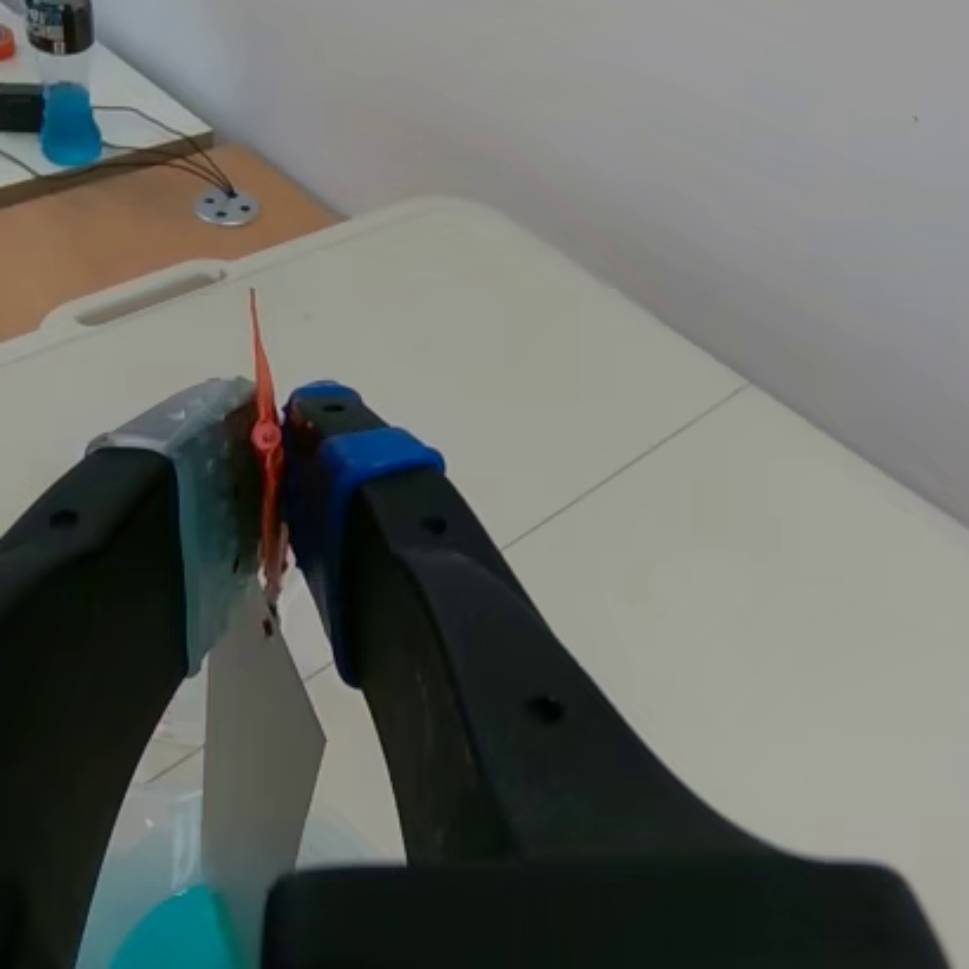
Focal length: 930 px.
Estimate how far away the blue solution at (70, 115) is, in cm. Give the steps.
Actual span ≈ 9.3 cm
Opposite edges: (70, 83), (70, 166)
Span in pixels = 166 - 83 = 83 px
Depth = focal length · actual span / span in pixels = 930 · 9.3 / 83 = 104.2 cm
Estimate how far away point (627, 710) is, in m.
0.41
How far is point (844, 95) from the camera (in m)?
0.59
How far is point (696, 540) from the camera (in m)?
0.48
